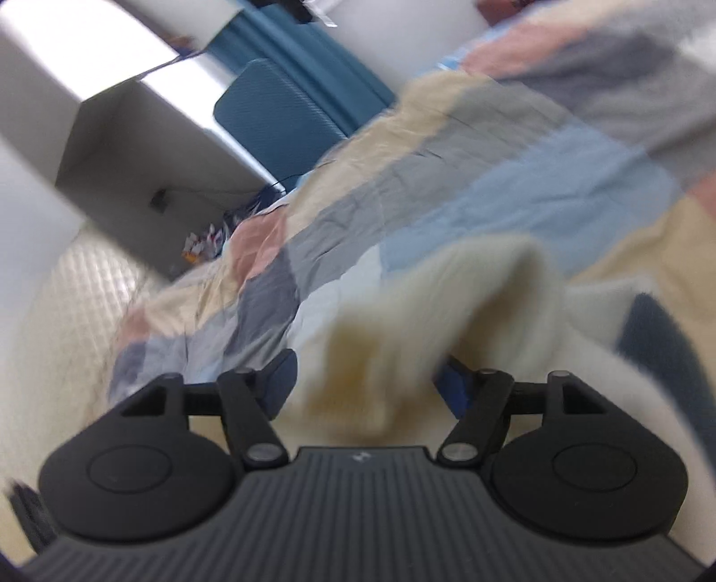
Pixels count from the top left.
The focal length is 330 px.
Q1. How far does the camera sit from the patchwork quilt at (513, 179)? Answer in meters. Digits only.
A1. 0.267

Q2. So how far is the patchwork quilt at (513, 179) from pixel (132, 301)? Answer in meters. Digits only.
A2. 1.213

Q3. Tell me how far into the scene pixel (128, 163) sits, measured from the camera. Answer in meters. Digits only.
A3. 1.179

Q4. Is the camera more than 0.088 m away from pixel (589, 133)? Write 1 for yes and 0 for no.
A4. 1

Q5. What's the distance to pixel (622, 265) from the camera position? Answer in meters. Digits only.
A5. 0.158

